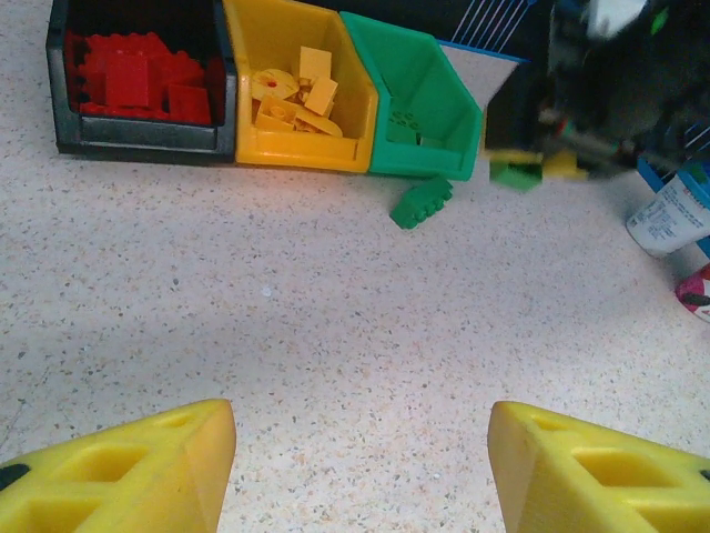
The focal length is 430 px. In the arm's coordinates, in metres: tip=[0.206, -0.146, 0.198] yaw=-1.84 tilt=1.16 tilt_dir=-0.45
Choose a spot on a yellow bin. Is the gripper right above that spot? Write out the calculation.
Yellow bin: at (294, 156)
Going straight down, the gripper lands at: (228, 523)
Gap right in the image ≈ 0.000 m
Gap up in the image ≈ 0.266 m
Image right, in the arm's axes = (cos(yaw), sin(yaw)) = (cos(-1.84), sin(-1.84)) = (-0.266, -0.964)
Image up, in the arm's axes = (-sin(yaw), cos(yaw)) = (0.964, -0.266)
Move = gap right × image right + gap up × image up = 0.000 × (-0.266, -0.964) + 0.266 × (0.964, -0.266) = (0.256, -0.071) m
New position = tip + move = (0.206, -0.146) + (0.256, -0.071) = (0.462, -0.217) m
Distance to move = √(0.256² + (-0.071)²) = 0.266 m
Lined up (within 0.02 m)? 0.266 ≥ 0.02, so no
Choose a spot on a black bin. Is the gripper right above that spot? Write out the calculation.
Black bin: at (139, 133)
Going straight down, the gripper lands at: (228, 523)
Gap right in the image ≈ -0.115 m
Gap up in the image ≈ 0.235 m
Image right, in the arm's axes = (cos(yaw), sin(yaw)) = (cos(-1.84), sin(-1.84)) = (-0.266, -0.964)
Image up, in the arm's axes = (-sin(yaw), cos(yaw)) = (0.964, -0.266)
Move = gap right × image right + gap up × image up = -0.115 × (-0.266, -0.964) + 0.235 × (0.964, -0.266) = (0.257, 0.048) m
New position = tip + move = (0.206, -0.146) + (0.257, 0.048) = (0.463, -0.098) m
Distance to move = √(0.257² + 0.048²) = 0.261 m
Lined up (within 0.02 m)? 0.261 ≥ 0.02, so no
